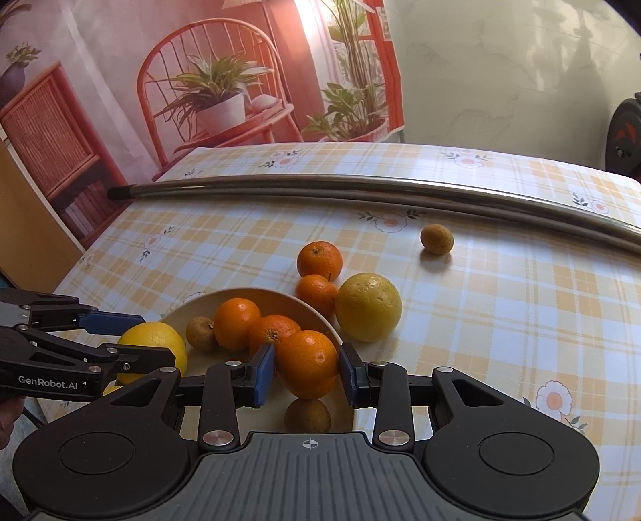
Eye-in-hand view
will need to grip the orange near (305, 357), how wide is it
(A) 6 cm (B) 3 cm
B
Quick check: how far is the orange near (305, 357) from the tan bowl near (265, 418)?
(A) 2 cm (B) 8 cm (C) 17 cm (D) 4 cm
B
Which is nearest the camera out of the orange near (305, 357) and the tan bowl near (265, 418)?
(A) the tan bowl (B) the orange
B
